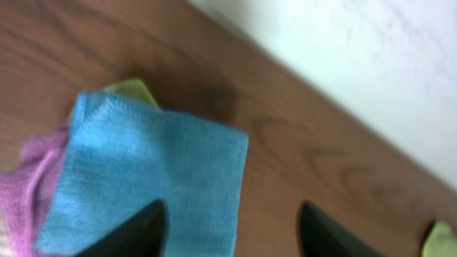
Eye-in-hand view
1. Could you work out how far sideways the hand must move to line up with the pink-purple cloth @ (27, 185) in meters? A rough figure will do.
left: 0.14
2. What forward distance along the gripper's axis separates the fingertips from the pink-purple cloth @ (27, 185) in meters? A rough figure will do. Digits only.
0.05
